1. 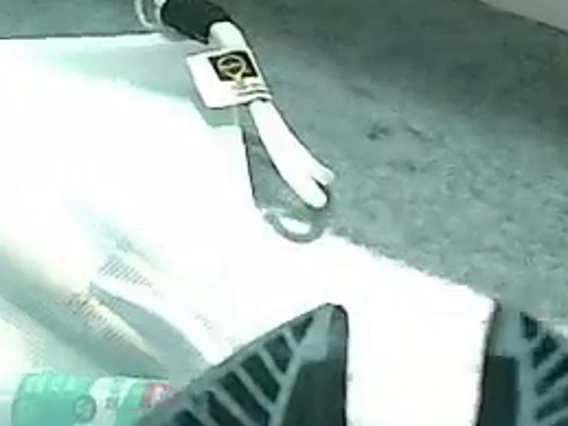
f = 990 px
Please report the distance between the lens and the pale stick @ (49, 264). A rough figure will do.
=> 37 cm
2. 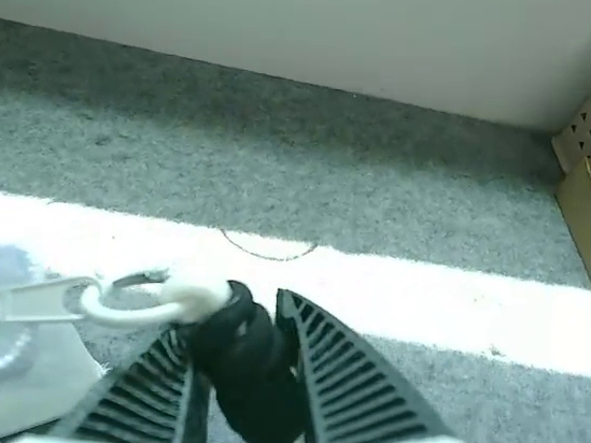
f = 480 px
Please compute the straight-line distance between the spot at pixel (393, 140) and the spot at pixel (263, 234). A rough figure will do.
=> 17 cm
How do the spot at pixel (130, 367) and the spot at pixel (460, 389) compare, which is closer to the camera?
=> The spot at pixel (130, 367)
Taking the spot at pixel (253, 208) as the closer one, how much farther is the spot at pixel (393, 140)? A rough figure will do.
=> 8 cm
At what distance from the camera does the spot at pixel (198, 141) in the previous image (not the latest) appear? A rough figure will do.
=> 42 cm
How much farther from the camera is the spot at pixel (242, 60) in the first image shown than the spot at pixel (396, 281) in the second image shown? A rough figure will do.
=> 6 cm
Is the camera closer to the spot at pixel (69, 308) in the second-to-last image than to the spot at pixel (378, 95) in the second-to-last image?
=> Yes
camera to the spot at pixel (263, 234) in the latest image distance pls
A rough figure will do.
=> 36 cm
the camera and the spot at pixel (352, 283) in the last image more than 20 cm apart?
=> Yes
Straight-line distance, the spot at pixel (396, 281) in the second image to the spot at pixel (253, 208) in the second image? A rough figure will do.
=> 12 cm
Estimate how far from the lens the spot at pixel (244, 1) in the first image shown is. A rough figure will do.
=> 50 cm
